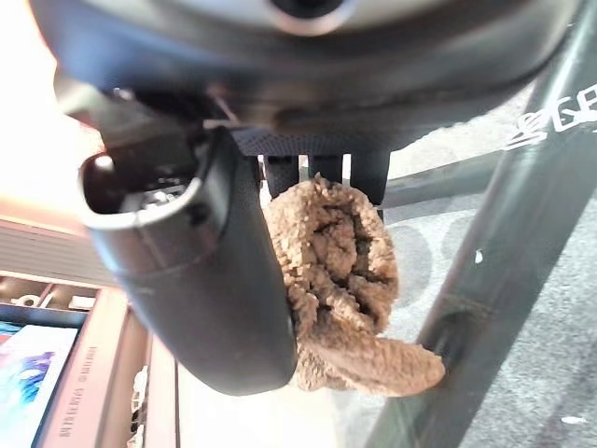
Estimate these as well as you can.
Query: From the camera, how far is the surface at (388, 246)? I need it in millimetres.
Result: Depth: 91 mm.
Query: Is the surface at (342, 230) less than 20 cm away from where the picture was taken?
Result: yes
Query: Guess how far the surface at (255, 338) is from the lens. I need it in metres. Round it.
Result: Close to 0.07 m.
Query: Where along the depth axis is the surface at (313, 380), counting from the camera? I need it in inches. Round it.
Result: Estimated at 4 in.
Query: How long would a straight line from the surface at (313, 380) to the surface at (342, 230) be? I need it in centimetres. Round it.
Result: I'd say 5 cm.
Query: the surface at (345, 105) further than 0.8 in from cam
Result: yes
